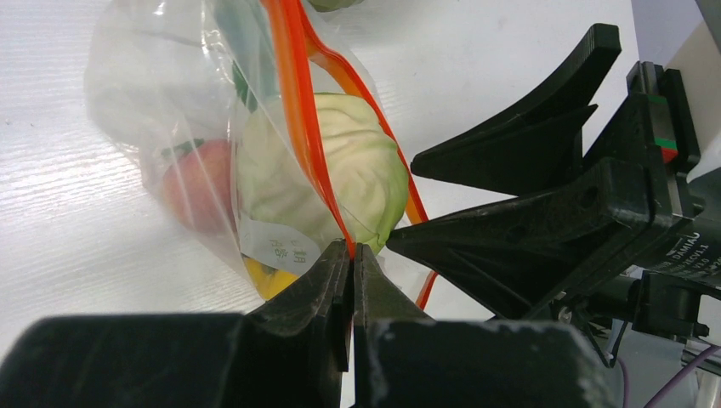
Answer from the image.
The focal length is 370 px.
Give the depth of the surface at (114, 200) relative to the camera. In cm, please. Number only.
27

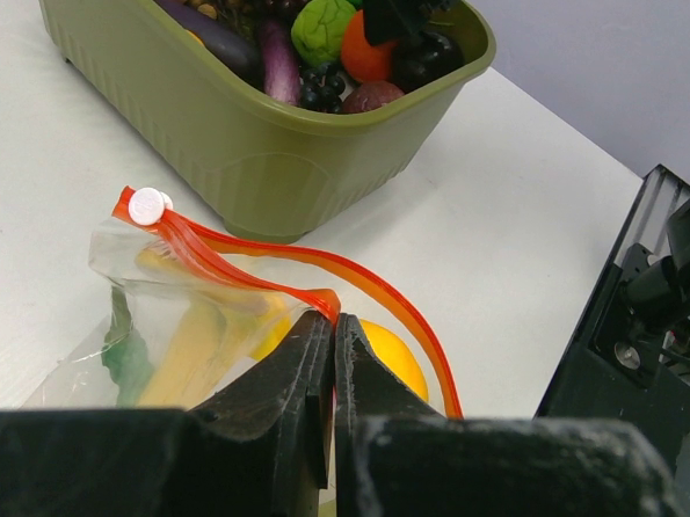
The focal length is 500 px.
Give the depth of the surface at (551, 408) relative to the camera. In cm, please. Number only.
44

